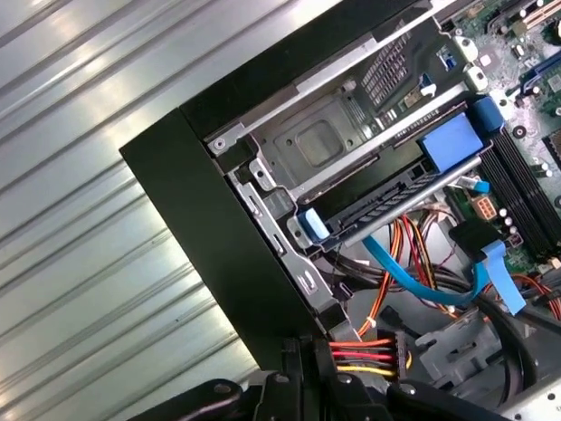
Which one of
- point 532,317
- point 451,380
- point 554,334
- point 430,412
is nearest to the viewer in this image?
point 430,412

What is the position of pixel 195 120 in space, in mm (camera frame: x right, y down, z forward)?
(-40, -42, 169)

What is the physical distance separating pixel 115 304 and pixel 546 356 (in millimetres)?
362

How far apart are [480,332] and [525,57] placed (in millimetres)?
249

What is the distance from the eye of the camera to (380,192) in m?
0.189

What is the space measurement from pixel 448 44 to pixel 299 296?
15.1 centimetres

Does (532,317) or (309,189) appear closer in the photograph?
(309,189)

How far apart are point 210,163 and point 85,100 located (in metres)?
0.248

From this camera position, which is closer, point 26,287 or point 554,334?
point 554,334

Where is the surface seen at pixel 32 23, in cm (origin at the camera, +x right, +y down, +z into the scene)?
(-23.5, -17.7, 34.1)

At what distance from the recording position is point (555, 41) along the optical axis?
32.1cm

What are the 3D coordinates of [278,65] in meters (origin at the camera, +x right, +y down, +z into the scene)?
(-0.001, -0.068, 0.168)

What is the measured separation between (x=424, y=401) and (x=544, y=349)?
0.725ft

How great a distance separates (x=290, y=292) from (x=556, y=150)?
11.99 inches

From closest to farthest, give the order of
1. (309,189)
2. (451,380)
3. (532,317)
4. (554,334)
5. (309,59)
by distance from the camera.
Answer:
(309,59) < (309,189) < (554,334) < (532,317) < (451,380)

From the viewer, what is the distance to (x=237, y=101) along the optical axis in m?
0.168

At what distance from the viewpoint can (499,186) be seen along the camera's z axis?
0.319 metres

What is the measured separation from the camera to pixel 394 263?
0.226 metres

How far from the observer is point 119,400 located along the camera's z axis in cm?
34.7

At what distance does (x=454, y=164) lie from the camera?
0.184m

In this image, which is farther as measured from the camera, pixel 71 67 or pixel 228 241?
pixel 71 67

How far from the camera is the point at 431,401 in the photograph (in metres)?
0.094

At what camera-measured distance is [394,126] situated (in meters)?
0.187
